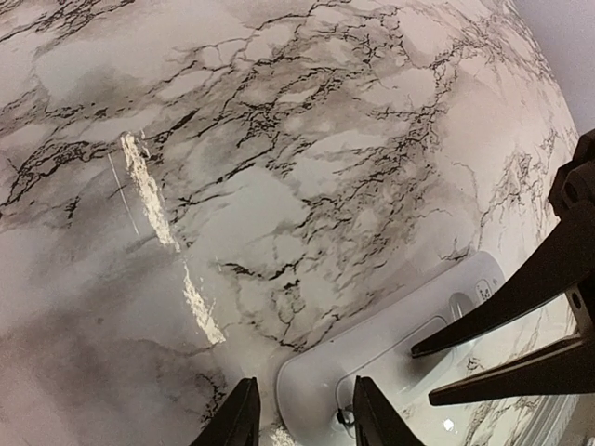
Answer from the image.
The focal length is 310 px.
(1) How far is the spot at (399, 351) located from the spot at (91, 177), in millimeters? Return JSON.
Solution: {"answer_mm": 129}
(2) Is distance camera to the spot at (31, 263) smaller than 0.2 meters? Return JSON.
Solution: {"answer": true}
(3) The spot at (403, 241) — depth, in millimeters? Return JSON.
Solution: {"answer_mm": 146}
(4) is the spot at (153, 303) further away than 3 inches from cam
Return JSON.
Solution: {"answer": true}
